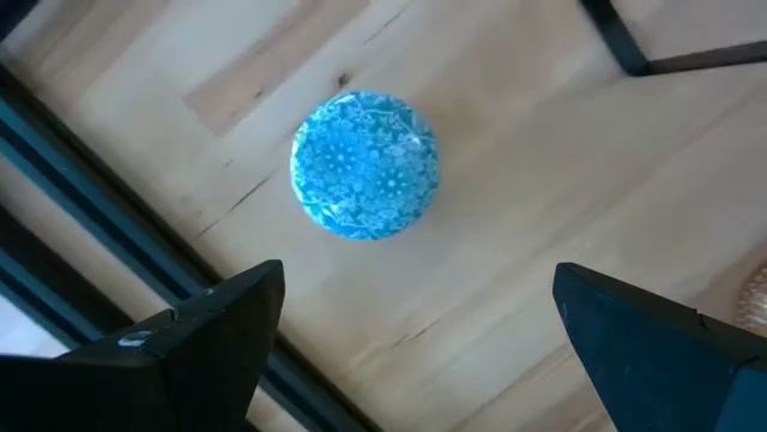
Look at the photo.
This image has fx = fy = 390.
Operator: Q: how far are the fingertips from the black frame rail near column 41, row 145? Answer in cm. Answer in a sentence.
Robot: It measures 18.1 cm.
